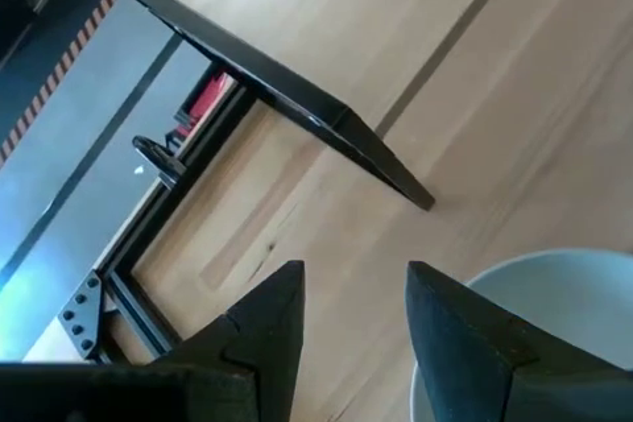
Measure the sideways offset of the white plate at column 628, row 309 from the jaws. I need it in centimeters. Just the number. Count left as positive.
-17.5
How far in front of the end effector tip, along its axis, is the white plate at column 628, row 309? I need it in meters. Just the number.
0.124
